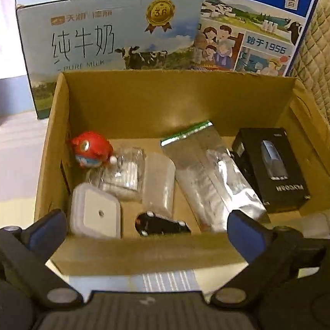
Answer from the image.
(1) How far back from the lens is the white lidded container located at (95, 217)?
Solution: Approx. 30 centimeters
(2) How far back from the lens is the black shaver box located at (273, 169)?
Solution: Approx. 38 centimeters
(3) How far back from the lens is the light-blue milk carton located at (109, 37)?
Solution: Approx. 37 centimeters
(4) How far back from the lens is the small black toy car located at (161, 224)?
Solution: Approx. 33 centimeters
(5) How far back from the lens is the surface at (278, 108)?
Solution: Approx. 42 centimeters
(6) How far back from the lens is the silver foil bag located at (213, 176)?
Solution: Approx. 36 centimeters
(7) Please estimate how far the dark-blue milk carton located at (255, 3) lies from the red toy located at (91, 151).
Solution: Approx. 36 centimeters
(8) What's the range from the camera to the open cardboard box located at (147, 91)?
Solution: Approx. 36 centimeters
